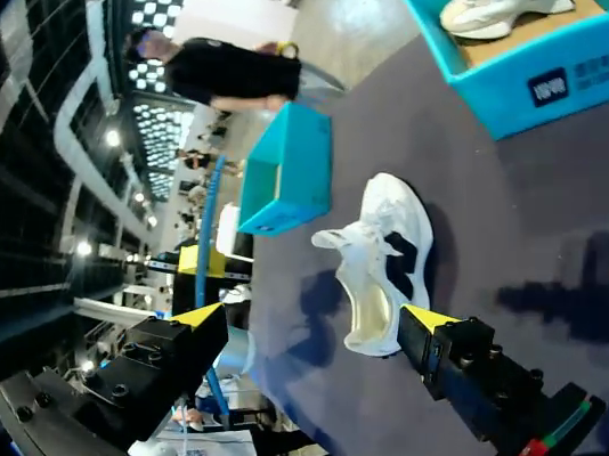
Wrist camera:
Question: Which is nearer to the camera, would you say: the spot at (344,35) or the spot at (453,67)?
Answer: the spot at (453,67)

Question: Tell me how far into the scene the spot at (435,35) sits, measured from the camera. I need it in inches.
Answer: 8.1 in

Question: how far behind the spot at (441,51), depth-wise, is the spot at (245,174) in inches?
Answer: 27.3 in

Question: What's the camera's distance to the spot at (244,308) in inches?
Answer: 66.2 in

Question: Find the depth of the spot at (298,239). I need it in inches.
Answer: 28.0 in

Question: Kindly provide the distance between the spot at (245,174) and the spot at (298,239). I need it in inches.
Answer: 14.1 in

